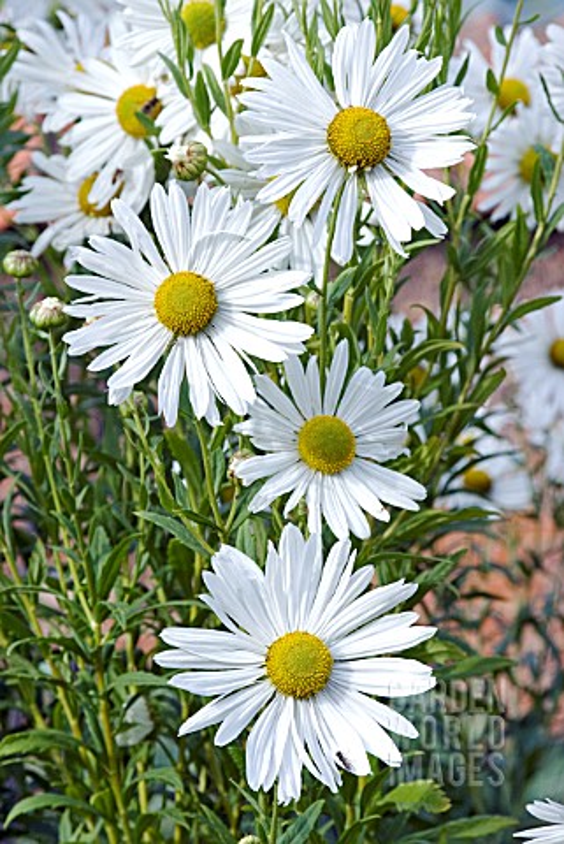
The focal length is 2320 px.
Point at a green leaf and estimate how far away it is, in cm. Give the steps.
Location: (173, 530)
Edge pixels: (139, 510), (206, 551)
Apparent size = sqrt((206 - 139)^2 + (551 - 510)^2) = 79 px
Real size ≈ 2.2 cm
Depth = focal length * real size / apparent size = 2320 * 2.2 / 79 = 64.6 cm
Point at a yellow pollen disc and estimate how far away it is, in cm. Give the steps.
Location: (299, 665)
Edge pixels: (285, 633), (311, 697)
Apparent size = sqrt((311 - 285)^2 + (697 - 633)^2) = 69 px
Real size ≈ 1.8 cm
Depth = focal length * real size / apparent size = 2320 * 1.8 / 69 = 60.5 cm
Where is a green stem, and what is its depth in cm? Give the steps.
Location: (325, 285)
Edge pixels: (322, 392), (343, 180)
Apparent size = sqrt((343 - 322)^2 + (392 - 180)^2) = 213 px
Real size ≈ 5.8 cm
Depth = focal length * real size / apparent size = 2320 * 5.8 / 213 = 63.2 cm
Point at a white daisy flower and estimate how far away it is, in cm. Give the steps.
Location: (299, 663)
Edge pixels: (218, 554), (394, 765)
Apparent size = sqrt((394 - 218)^2 + (765 - 554)^2) = 275 px
Real size ≈ 7.2 cm
Depth = focal length * real size / apparent size = 2320 * 7.2 / 275 = 60.7 cm
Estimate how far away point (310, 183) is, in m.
0.624
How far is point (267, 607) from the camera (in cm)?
61.1
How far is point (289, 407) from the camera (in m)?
0.649
